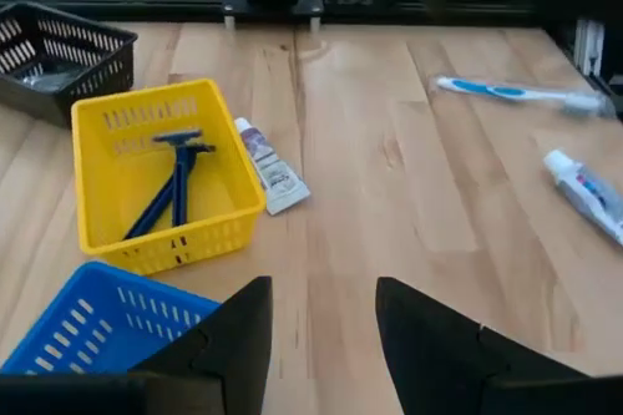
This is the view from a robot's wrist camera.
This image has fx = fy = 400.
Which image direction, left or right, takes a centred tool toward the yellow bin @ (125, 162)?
left

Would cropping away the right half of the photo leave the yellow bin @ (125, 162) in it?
yes

